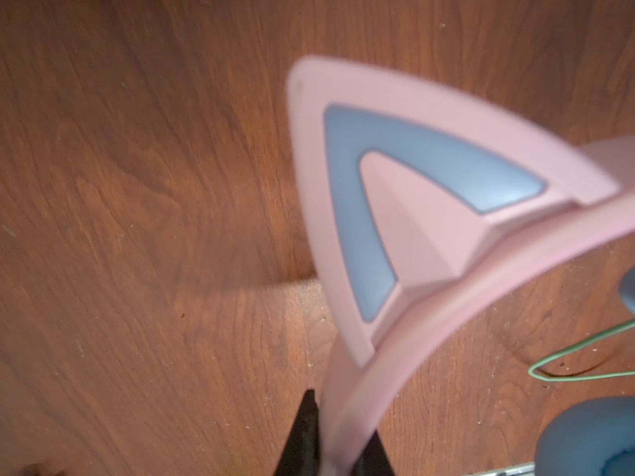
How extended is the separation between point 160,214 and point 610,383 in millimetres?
424

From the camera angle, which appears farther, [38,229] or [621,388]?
[621,388]

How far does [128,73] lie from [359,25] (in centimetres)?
11.1

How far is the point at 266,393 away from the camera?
0.700 feet

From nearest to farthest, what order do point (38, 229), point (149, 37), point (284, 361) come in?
point (149, 37) < point (38, 229) < point (284, 361)

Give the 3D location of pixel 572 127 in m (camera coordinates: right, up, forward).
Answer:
(0.156, 0.063, 0.155)

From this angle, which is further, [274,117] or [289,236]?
[289,236]

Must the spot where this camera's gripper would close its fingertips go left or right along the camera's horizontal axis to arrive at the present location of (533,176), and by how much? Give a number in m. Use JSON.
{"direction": "right", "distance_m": 0.036}

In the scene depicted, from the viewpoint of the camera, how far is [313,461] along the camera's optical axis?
6.6cm

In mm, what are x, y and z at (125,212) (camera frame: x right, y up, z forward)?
(-106, 13, 156)

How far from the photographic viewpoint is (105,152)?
0.474ft

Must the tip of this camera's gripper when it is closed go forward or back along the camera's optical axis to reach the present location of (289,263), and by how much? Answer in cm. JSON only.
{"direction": "forward", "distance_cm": 8.1}

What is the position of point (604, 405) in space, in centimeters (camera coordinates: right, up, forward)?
(11.9, -6.5, 10.1)

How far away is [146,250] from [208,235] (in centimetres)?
3.7

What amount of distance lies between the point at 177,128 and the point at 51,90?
0.178ft

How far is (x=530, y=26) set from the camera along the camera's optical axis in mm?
135

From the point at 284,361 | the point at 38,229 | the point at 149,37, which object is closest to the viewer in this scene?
the point at 149,37

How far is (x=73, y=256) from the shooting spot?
16.3cm

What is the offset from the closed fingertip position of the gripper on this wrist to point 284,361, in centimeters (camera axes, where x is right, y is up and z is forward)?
(-3.0, -3.5, 11.0)

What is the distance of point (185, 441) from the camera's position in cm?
22.6

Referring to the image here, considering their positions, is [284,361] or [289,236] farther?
[284,361]

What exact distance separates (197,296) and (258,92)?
0.121 meters

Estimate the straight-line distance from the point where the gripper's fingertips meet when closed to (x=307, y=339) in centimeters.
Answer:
10.6

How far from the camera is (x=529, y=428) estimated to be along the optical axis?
263 mm

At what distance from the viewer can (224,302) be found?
18.1cm

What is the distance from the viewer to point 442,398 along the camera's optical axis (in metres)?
0.235

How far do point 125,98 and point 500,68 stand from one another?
193 mm
